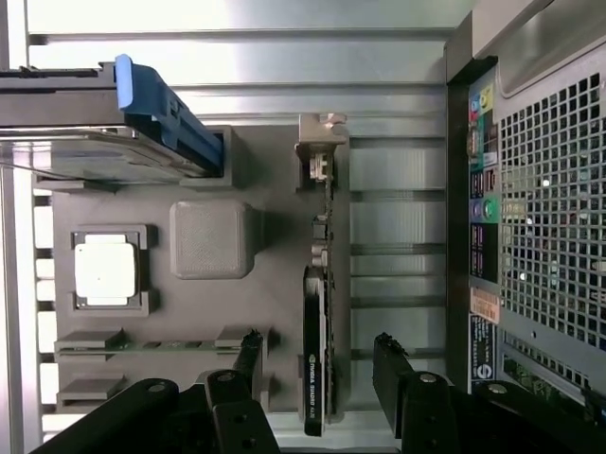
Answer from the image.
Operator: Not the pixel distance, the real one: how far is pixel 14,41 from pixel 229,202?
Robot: 27.1 centimeters or so.
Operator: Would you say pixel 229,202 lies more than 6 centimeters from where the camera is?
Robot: yes
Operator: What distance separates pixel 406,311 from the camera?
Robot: 28.0 centimeters from the camera.
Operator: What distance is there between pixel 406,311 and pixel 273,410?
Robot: 12.5 centimeters or so.
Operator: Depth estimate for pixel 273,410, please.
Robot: It's roughly 27.9 centimeters from the lens.
